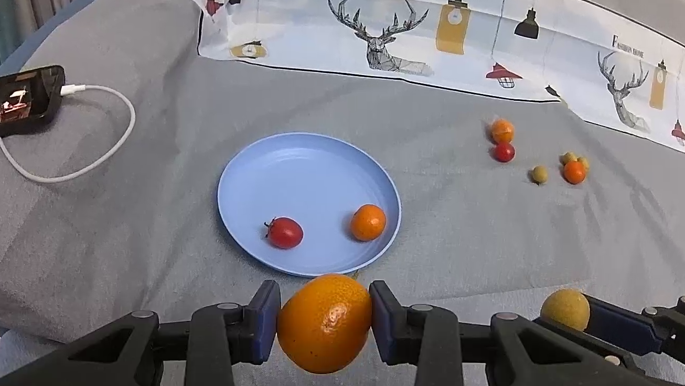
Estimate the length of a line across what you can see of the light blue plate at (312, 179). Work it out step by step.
Actual size ≈ 19.6 cm
Opposite edges: (218, 204), (400, 204)
Apparent size = 400 - 218 = 182 px
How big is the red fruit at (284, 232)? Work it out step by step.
Actual size ≈ 3.6 cm
Opposite edges: (265, 235), (302, 230)
Apparent size = √((302 - 265)² + (235 - 230)²) = 37 px
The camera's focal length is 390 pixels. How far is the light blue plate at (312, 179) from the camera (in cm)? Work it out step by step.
Distance = focal length × actual size / apparent size = 390 × 19.6 / 182 = 42.0 cm
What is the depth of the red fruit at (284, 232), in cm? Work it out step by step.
Distance = focal length × actual size / apparent size = 390 × 3.6 / 37 = 37.9 cm
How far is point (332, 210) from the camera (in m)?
0.429
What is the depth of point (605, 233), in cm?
46.6
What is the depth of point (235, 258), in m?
0.375
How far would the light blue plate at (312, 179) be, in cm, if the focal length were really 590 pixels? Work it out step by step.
Distance = focal length × actual size / apparent size = 590 × 19.6 / 182 = 63.5 cm
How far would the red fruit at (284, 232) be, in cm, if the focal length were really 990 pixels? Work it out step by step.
Distance = focal length × actual size / apparent size = 990 × 3.6 / 37 = 96.3 cm
